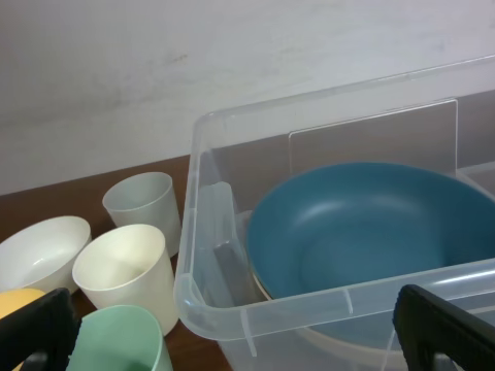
Question: Of two statements, 'the green cup is left of the centre' and 'the green cup is right of the centre', which is false, the first or the second?
Options: the first | the second
Answer: the second

Question: If the camera pans right, does the green cup leave the frame earlier or later than whatever is at the centre right now?
Options: later | earlier
Answer: earlier

